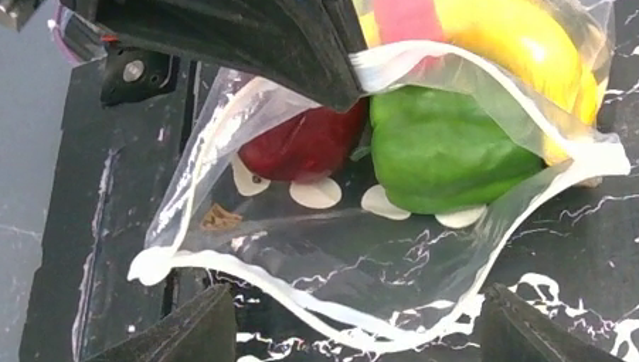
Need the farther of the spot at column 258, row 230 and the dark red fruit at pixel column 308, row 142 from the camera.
spot at column 258, row 230
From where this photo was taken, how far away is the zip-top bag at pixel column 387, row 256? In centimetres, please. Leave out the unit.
35.1
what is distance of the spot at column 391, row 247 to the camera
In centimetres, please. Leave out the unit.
35.2
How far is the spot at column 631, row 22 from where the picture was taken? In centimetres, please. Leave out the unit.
34.8
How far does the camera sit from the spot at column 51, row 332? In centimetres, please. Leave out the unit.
43.6
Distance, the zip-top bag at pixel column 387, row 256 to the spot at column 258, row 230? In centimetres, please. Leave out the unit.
9.2
